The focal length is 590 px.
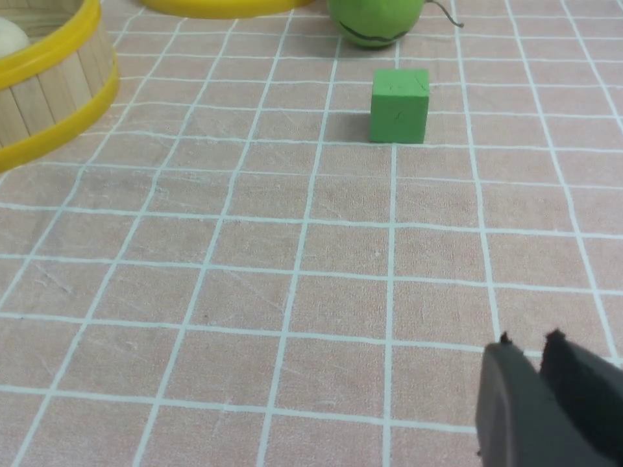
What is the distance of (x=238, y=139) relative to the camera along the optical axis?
394mm

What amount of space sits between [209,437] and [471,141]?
0.248 m

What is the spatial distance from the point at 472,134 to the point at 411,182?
65mm

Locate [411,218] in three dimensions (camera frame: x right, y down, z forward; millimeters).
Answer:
(55, -8, 327)

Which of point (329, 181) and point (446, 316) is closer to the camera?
point (446, 316)

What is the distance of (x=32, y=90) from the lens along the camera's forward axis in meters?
0.364

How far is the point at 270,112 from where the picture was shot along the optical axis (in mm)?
417

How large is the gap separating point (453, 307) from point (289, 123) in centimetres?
18.7

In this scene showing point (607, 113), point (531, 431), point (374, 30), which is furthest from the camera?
point (374, 30)

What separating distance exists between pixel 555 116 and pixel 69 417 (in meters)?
0.342

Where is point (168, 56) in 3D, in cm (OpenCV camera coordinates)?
(-11.8, -14.6, 48.7)

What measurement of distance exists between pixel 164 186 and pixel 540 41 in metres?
0.323

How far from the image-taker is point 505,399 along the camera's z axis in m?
0.090

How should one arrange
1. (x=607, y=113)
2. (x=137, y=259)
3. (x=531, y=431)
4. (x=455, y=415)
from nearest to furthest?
(x=531, y=431)
(x=455, y=415)
(x=137, y=259)
(x=607, y=113)

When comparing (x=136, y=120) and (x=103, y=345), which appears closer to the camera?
(x=103, y=345)

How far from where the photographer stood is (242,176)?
1.189 ft

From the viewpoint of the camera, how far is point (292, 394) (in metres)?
0.247

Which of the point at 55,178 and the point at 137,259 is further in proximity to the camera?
the point at 55,178

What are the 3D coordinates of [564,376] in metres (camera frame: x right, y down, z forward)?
(0.041, 0.023, 0.096)

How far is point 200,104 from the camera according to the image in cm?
42.8

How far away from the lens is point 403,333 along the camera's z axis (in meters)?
0.269

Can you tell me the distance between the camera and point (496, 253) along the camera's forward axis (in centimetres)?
30.5

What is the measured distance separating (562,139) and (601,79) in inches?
3.50
